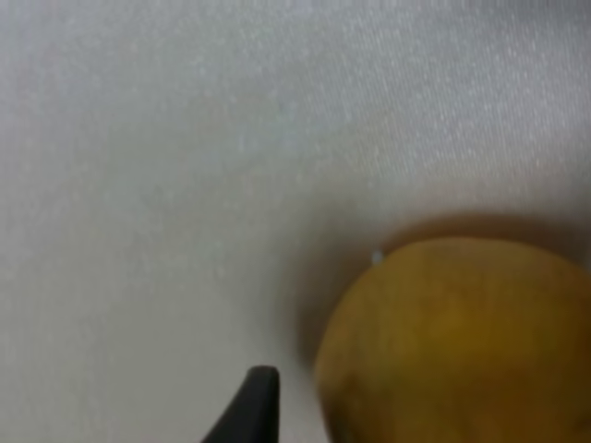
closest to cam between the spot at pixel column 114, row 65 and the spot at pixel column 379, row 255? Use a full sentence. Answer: When the spot at pixel column 114, row 65 and the spot at pixel column 379, row 255 are compared by distance to the camera, the closer is the spot at pixel column 114, row 65.
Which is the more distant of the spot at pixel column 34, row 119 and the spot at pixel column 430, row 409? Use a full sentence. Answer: Depth comparison of the spot at pixel column 34, row 119 and the spot at pixel column 430, row 409: the farther is the spot at pixel column 34, row 119.
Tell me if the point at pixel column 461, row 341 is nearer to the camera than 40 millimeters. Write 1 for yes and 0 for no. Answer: 0
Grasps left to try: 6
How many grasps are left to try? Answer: There are 6 grasps left to try.
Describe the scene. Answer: A rounded yellow-orange object rests on a pale, plain surface and casts a soft shadow. A dark tip, probably part of the gripper, pokes in from the bottom edge. The picture is rather blurry.
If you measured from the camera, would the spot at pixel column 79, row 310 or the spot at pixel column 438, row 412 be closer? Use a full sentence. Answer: From the camera's viewpoint, the closer of the spot at pixel column 79, row 310 and the spot at pixel column 438, row 412 is the spot at pixel column 438, row 412.
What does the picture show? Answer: It shows a blurry close-up of a rounded yellow-orange object on a light surface, with a dark tip nearby.
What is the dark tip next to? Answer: The dark tip is next to the rounded yellow-orange object.
